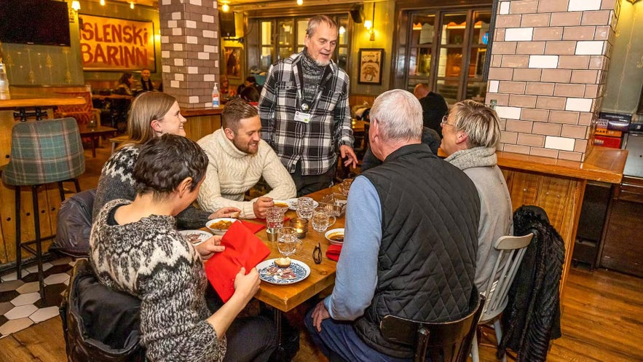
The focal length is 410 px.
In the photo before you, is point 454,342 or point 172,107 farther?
point 172,107

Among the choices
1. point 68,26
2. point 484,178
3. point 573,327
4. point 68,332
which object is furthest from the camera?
point 68,26

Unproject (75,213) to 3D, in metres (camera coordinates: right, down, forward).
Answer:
(-1.13, 0.15, 1.90)

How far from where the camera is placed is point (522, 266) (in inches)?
76.7

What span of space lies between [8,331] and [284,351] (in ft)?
6.09

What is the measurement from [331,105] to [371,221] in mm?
1803

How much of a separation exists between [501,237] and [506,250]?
0.15 metres

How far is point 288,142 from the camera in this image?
2.98 metres

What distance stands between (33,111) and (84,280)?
2725 millimetres

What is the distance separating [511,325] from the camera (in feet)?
6.57

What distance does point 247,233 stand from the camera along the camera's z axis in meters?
1.63

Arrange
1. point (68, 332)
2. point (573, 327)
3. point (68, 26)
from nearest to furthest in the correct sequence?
point (68, 332) < point (573, 327) < point (68, 26)

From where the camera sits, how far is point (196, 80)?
484cm

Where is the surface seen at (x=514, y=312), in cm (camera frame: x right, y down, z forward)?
(93, 64, 199)

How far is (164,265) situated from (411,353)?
35.6 inches

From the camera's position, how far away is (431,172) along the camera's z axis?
143 centimetres

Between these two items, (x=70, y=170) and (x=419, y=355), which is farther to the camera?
(x=70, y=170)

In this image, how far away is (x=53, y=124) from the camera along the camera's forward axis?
3016 mm

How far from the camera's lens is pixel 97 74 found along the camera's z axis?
432 inches

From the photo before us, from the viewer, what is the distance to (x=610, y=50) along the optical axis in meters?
2.65

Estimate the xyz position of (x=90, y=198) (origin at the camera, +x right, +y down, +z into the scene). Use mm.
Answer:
(-1112, 84, 1986)

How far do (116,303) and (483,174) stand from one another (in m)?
1.55

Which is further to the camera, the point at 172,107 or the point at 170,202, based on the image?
the point at 172,107
